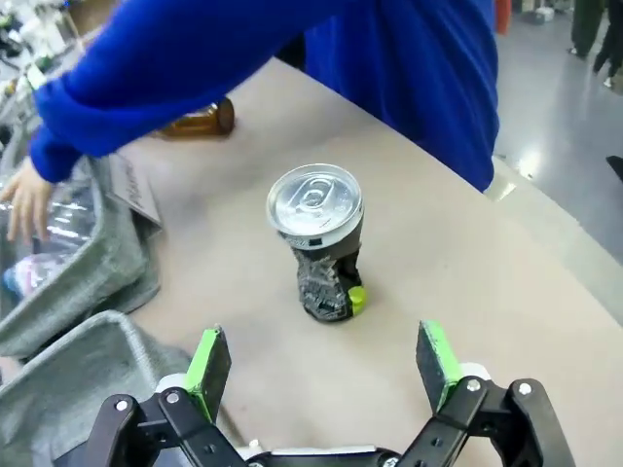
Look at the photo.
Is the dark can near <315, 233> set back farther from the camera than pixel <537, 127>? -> no
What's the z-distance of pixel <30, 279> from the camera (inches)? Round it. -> around 12 in
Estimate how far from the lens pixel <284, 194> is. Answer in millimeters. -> around 206 mm
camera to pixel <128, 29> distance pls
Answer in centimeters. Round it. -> around 20 cm
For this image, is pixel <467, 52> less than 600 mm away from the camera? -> yes
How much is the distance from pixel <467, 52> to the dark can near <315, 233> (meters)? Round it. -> around 0.36 m
